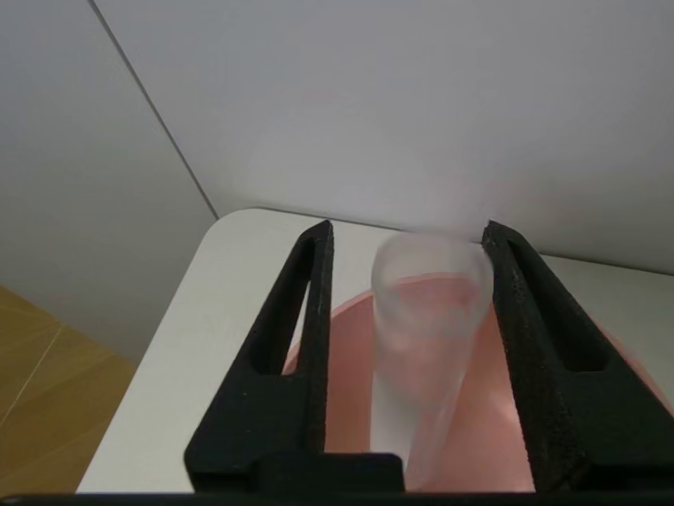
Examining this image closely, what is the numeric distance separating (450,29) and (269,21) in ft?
0.239

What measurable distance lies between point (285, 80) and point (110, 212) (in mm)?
231

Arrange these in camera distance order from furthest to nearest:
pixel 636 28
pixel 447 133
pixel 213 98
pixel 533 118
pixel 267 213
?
pixel 267 213 > pixel 213 98 > pixel 447 133 > pixel 533 118 > pixel 636 28

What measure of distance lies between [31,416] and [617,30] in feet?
4.236

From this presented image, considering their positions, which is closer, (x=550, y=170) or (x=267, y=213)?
(x=550, y=170)

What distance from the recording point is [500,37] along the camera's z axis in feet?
0.528

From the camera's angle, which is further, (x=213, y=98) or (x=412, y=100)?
(x=213, y=98)

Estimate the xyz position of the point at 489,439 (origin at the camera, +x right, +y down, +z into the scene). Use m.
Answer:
(0.067, 0.082, 0.194)

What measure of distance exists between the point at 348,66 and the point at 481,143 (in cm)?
7.0

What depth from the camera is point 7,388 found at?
1119mm

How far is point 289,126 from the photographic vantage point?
23.3 centimetres

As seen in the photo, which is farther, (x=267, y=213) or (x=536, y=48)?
(x=267, y=213)

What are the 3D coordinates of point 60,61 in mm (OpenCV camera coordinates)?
(-138, -96, 236)

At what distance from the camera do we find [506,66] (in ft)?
0.558

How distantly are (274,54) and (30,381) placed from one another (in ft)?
3.992

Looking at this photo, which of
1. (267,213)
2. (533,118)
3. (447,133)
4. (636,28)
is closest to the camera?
(636,28)

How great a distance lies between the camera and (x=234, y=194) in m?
0.303

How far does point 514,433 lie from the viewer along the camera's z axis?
0.633 ft

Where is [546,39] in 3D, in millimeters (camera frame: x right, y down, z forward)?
(76, -77, 156)

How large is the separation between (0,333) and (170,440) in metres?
1.233

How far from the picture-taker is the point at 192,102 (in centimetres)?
23.7

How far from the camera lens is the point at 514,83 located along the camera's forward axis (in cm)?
17.6

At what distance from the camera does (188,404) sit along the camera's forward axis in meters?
0.250
